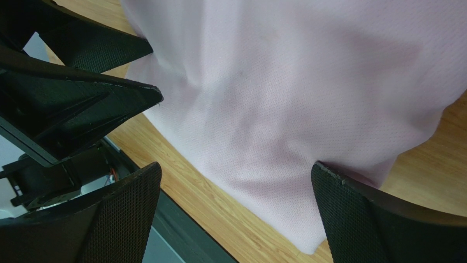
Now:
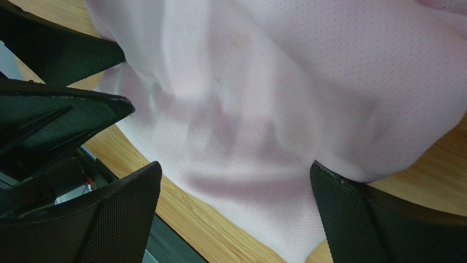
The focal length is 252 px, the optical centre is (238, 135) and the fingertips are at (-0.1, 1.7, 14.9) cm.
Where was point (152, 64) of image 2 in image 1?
[182, 56]
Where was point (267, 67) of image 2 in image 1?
[291, 59]
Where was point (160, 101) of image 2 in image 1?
[185, 92]
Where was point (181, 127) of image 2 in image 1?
[204, 119]
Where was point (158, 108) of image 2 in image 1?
[183, 100]
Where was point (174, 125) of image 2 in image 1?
[198, 116]
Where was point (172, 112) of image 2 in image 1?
[197, 104]
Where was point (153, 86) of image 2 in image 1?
[178, 78]
